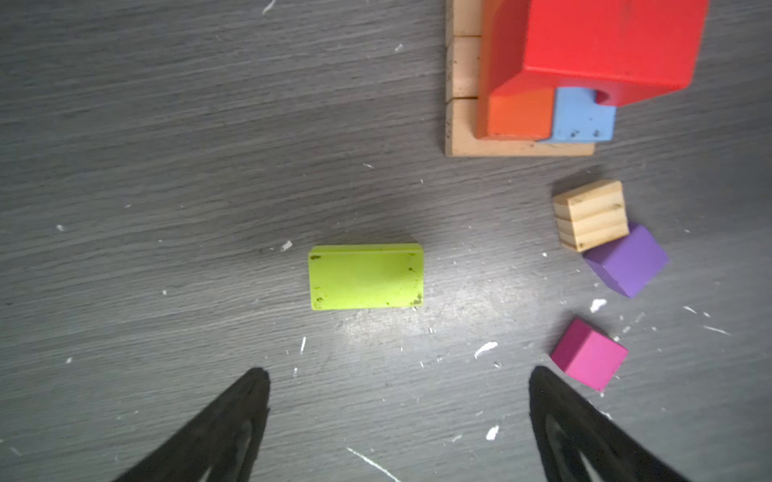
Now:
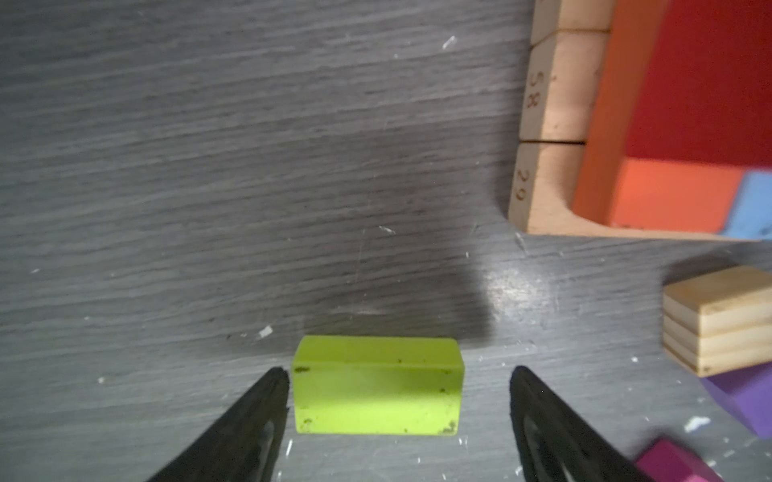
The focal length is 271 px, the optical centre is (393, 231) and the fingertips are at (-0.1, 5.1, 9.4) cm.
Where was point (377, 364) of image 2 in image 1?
[366, 252]
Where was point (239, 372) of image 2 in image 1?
[267, 279]
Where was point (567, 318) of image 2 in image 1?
[493, 225]
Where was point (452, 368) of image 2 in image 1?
[416, 252]
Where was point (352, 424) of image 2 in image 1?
[351, 300]
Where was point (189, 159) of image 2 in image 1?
[240, 123]
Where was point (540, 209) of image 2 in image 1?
[458, 138]
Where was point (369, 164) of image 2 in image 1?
[355, 122]
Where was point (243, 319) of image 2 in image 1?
[271, 236]
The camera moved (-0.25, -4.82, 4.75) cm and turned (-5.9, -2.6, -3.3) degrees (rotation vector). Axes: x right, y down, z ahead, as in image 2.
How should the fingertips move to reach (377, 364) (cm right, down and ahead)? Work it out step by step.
Same point in image 1: (366, 252)
Lens distortion: small
Without the rotation = (366, 252) rotated by (5.9, 2.6, 3.3) degrees = (378, 223)
Disparity in y = 223 - 364 = -141 px
Pixels from centre = 223 - 231 = -8 px
Depth = (focal length * move down - pixels from centre * move ahead) / disparity = (271 * (-4.82) - (-8) * 4.75) / (-141) = (-1306.22 - (-38)) / (-141) = -1268.22 / (-141) = 9.0 cm
Right of the camera ≈ -0.5 cm
Down from the camera ≈ 4.2 cm
Offset = (right, down, depth) - fingertips = (-0.5, 4.2, 9.0) - (-0.1, 5.1, 9.4) = (-0.4, -0.9, -0.4) cm
Between the fingers? yes
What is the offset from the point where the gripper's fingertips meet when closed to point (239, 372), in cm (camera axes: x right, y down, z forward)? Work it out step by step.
Same point in image 1: (267, 279)
Lens distortion: small
Without the rotation = (267, 279) rotated by (5.9, 2.6, 3.3) degrees = (281, 243)
Disparity in y = 243 - 372 = -129 px
Pixels from centre = 243 - 231 = 12 px
Depth = (focal length * move down - pixels from centre * move ahead) / disparity = (271 * (-4.82) - 12 * 4.75) / (-129) = (-1306.22 - 57) / (-129) = -1363.22 / (-129) = 10.6 cm
Right of the camera ≈ -6.1 cm
Down from the camera ≈ 5.2 cm
Offset = (right, down, depth) - fingertips = (-6.1, 5.2, 10.6) - (-0.1, 5.1, 9.4) = (-6.0, 0.1, 1.2) cm
Between the fingers? no
